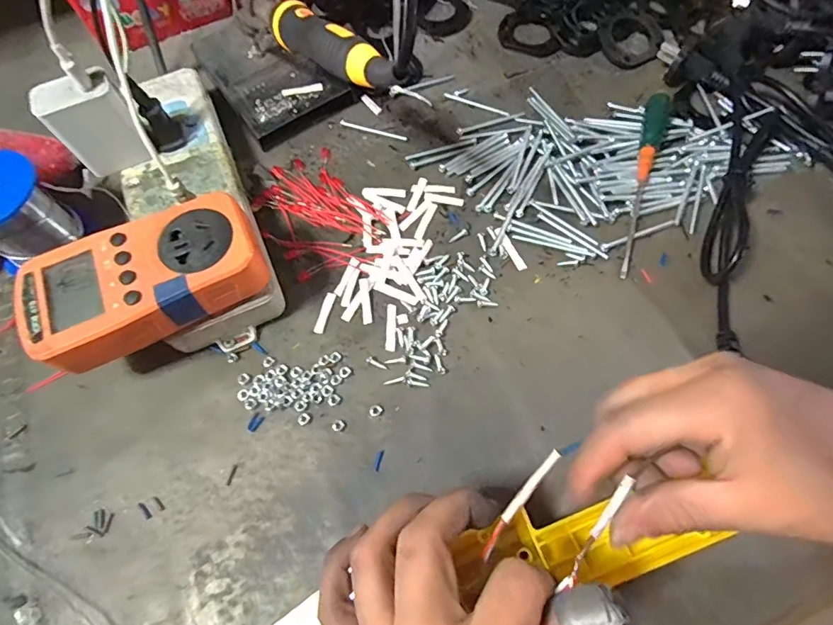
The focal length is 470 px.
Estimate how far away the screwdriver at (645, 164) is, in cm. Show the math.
Opposite edges: (658, 93), (627, 277)
Physical size across the view ≈ 13.2 cm
Size in pixels = √((658 − 627)² + (277 − 93)²) = 187 px
Depth = focal length × physical size / size in pixels = 470 × 13.2 / 187 = 33.2 cm
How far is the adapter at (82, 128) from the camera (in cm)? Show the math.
Opposite edges: (64, 76), (109, 175)
Physical size across the view ≈ 7.2 cm
Size in pixels = √((109 − 64)² + (175 − 76)²) = 109 px
Depth = focal length × physical size / size in pixels = 470 × 7.2 / 109 = 31.0 cm
